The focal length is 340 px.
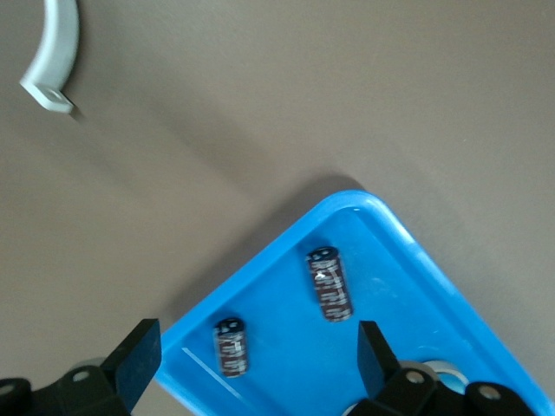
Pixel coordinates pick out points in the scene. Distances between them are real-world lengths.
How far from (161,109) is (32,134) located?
0.113 meters

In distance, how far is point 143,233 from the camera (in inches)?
11.95

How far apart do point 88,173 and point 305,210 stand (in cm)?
19.1

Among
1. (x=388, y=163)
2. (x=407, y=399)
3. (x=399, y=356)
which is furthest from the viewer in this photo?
(x=399, y=356)

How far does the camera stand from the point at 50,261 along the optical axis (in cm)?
31.2

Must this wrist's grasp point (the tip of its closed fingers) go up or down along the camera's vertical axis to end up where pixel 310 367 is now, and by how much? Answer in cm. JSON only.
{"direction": "down", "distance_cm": 9.5}

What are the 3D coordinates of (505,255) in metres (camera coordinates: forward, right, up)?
(0.305, 0.206, -0.040)

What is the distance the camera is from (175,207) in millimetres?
296

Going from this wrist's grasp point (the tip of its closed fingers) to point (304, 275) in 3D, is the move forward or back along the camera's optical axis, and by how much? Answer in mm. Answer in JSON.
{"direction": "forward", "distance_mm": 146}

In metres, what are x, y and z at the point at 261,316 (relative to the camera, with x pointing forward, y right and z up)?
(0.323, -0.018, -0.101)

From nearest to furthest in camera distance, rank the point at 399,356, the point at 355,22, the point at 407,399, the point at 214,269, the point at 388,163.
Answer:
1. the point at 407,399
2. the point at 355,22
3. the point at 388,163
4. the point at 214,269
5. the point at 399,356

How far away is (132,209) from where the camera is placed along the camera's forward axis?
0.975 feet

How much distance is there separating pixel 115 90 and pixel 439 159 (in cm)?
27.3

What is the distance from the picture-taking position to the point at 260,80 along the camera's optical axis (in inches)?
10.51

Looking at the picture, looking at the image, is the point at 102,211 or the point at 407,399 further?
the point at 102,211

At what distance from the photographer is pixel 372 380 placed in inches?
4.92

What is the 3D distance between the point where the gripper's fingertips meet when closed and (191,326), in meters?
0.148

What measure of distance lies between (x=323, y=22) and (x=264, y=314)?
0.841 ft

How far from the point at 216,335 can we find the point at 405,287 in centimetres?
17.9

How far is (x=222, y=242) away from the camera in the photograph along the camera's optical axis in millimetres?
305

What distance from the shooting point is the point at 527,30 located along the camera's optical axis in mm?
255

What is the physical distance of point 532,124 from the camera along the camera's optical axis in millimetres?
274

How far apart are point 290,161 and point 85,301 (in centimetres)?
24.0

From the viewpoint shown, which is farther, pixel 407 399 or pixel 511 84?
pixel 511 84

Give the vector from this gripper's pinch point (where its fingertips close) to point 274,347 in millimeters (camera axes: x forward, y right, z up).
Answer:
(168, 5, -73)

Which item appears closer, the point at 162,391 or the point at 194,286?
the point at 194,286

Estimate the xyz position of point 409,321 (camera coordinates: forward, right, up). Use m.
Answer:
(0.322, 0.125, -0.105)
